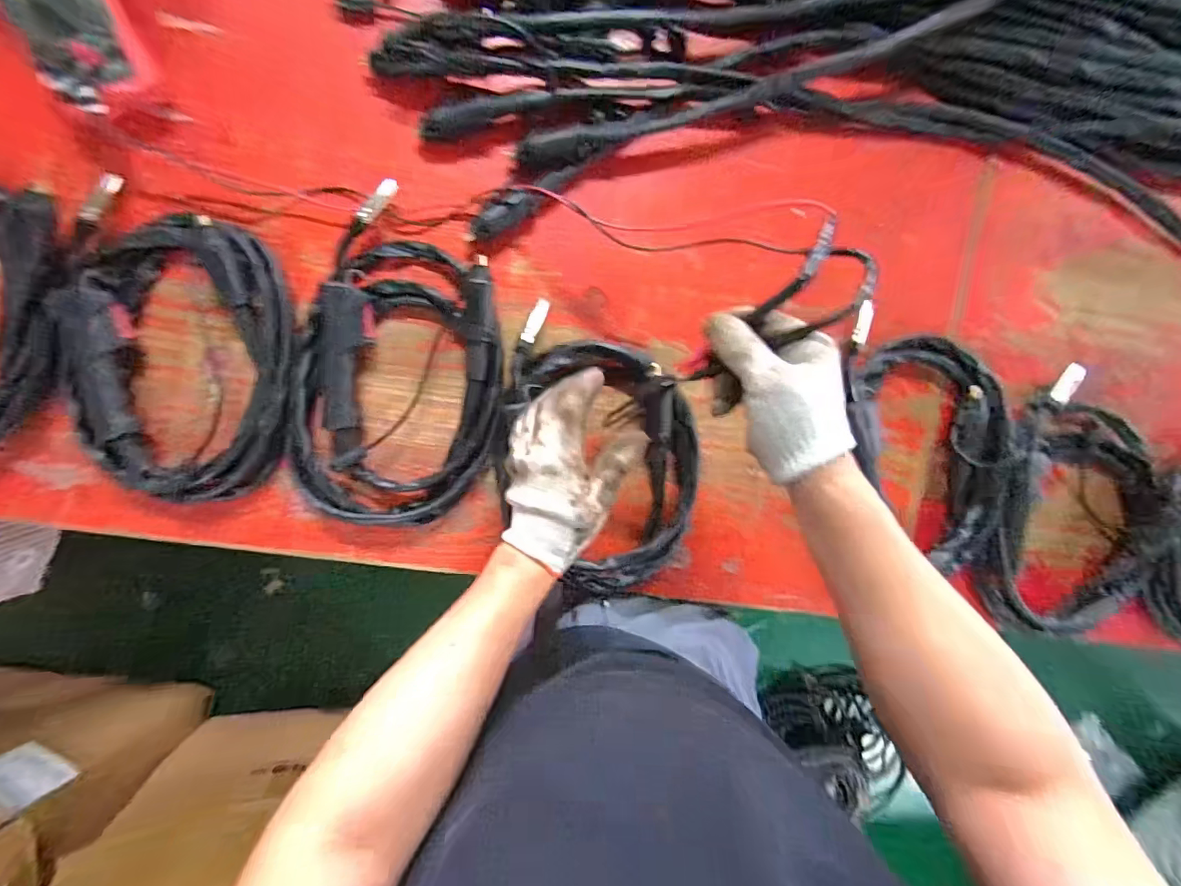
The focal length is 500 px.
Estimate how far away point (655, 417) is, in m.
0.547
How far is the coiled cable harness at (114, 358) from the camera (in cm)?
52.4
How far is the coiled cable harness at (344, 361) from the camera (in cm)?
55.7
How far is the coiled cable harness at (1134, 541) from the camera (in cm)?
64.9
